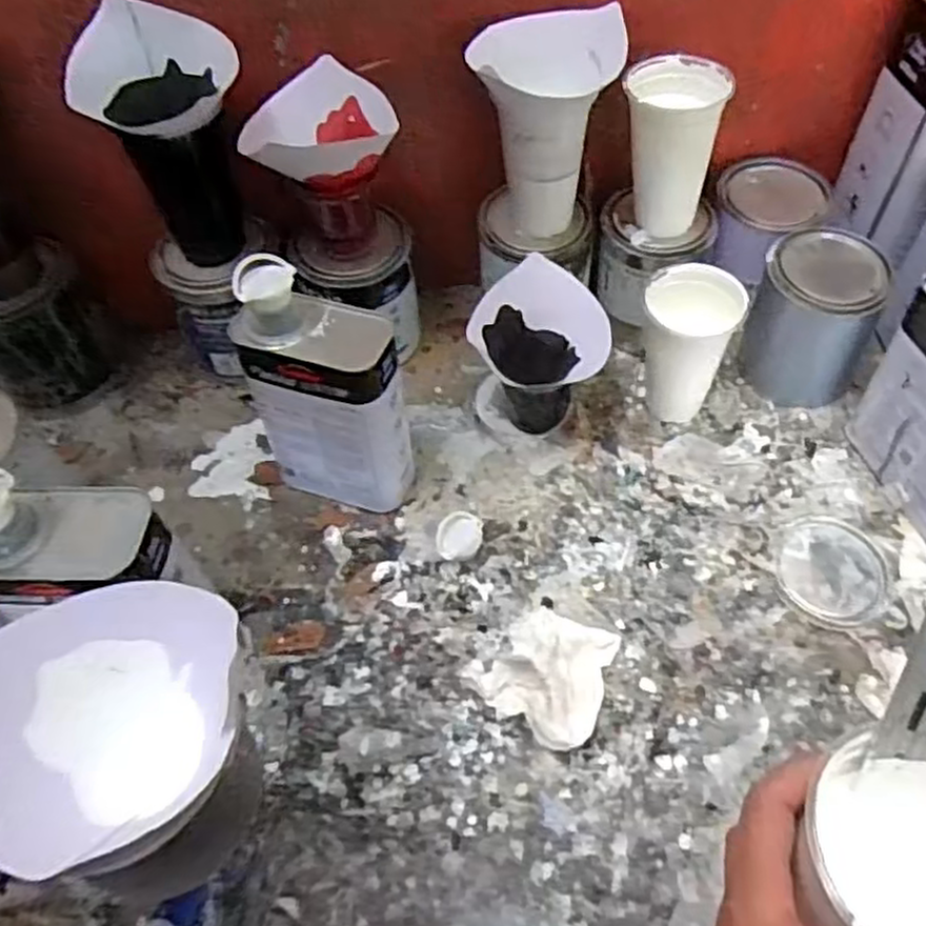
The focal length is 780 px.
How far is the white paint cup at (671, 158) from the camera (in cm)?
68.4
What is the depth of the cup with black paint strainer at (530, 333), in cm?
70.0
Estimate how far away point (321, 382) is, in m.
0.58
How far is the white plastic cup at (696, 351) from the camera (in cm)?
70.8
